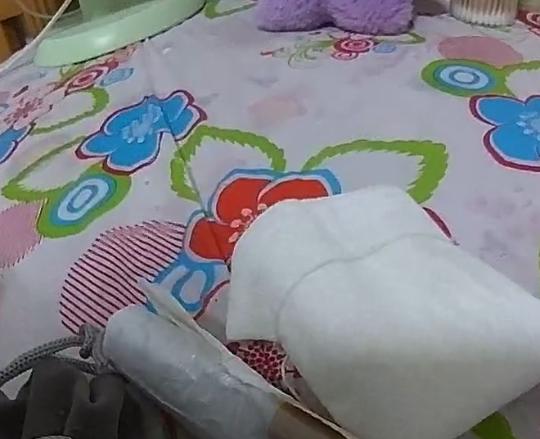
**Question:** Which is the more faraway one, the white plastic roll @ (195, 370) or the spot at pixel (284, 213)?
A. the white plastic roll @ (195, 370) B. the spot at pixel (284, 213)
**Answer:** B

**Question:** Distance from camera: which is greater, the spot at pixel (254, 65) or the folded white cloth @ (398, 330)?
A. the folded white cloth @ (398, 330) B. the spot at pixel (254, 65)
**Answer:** B

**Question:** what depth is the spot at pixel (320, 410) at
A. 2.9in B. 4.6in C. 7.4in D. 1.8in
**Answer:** B

